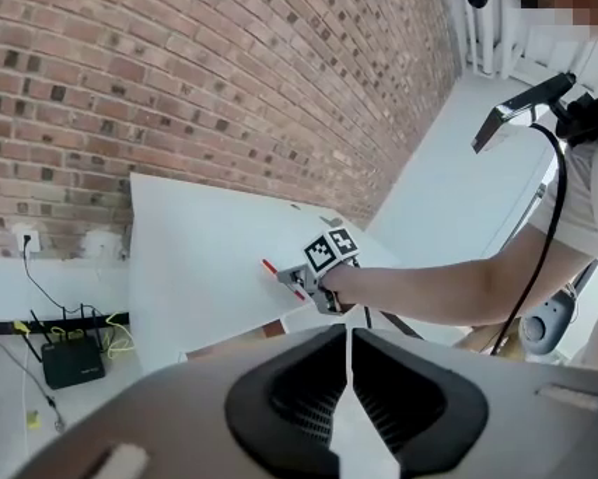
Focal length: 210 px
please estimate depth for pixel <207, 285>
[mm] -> About 447 mm from the camera.
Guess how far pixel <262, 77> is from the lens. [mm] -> Approximately 692 mm.
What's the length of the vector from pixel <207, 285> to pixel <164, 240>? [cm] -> Around 15.8 cm.
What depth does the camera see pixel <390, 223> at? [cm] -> 203.8 cm.
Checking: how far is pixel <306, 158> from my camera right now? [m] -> Roughly 1.093 m.
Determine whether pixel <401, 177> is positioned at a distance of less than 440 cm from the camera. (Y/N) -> Y.
